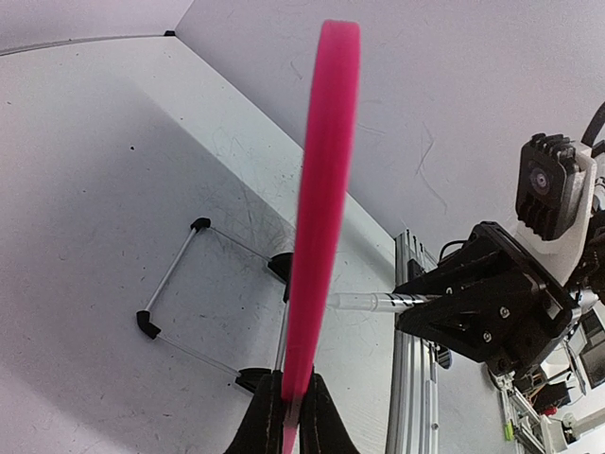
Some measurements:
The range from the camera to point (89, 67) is 37.3 cm.
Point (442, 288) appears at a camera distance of 17.7 cm.
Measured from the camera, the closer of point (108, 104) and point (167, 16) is point (108, 104).
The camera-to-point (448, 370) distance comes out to 52.8 cm.
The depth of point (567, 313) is 13.5 cm.
